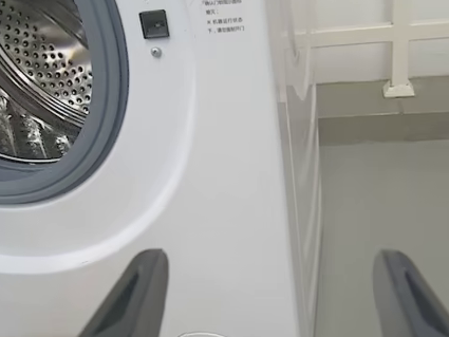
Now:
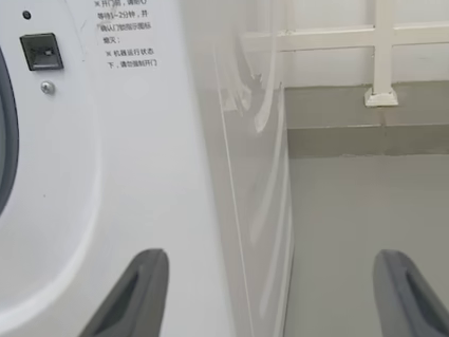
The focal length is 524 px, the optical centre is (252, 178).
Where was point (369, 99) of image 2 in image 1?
[387, 91]
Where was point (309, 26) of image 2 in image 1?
[333, 24]
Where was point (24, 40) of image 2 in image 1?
[142, 15]
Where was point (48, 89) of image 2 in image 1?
[156, 53]
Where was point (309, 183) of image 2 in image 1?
[333, 168]
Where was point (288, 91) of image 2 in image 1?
[316, 85]
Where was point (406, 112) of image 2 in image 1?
[422, 101]
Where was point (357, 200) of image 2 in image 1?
[380, 179]
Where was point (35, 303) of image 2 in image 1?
[129, 233]
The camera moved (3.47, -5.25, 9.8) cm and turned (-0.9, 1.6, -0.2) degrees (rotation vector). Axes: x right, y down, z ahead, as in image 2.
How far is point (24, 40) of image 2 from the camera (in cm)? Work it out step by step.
In image 1: (142, 15)
Lens distortion: small
Corrected for the turn = (142, 15) rotated by (0.9, -1.6, 0.2) degrees = (127, 4)
Parallax in x = 127 - 24 = 103 px
Pixels from centre = 127 - 252 = -125 px
Depth = (focal length * move right - pixels from centre * move ahead) / parallax = (524 * 3.47 - (-125) * 9.8) / 103 = (1818.28 - (-1225)) / 103 = 3043.28 / 103 = 29.5 cm
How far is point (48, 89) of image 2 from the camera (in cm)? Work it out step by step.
In image 1: (156, 53)
Lens distortion: small
Corrected for the turn = (156, 53) rotated by (0.9, -1.6, 0.2) degrees = (141, 43)
Parallax in x = 141 - 48 = 93 px
Pixels from centre = 141 - 252 = -111 px
Depth = (focal length * move right - pixels from centre * move ahead) / parallax = (524 * 3.47 - (-111) * 9.8) / 93 = (1818.28 - (-1087.8)) / 93 = 2906.08 / 93 = 31.2 cm
